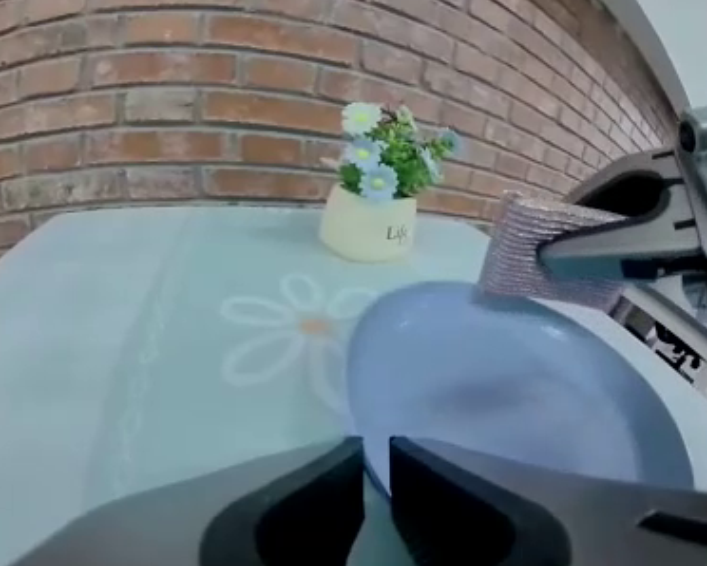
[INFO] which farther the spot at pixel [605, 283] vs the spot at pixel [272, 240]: spot at pixel [272, 240]
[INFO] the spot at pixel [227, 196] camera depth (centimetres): 45.3
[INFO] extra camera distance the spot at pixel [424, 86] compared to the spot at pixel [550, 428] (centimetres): 31.5
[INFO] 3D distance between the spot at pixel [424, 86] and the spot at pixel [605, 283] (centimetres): 46.8
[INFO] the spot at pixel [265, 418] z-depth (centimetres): 14.4
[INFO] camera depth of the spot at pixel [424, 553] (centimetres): 7.0
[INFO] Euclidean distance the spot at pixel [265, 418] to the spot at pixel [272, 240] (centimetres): 25.1
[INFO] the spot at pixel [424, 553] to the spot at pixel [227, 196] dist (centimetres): 50.5
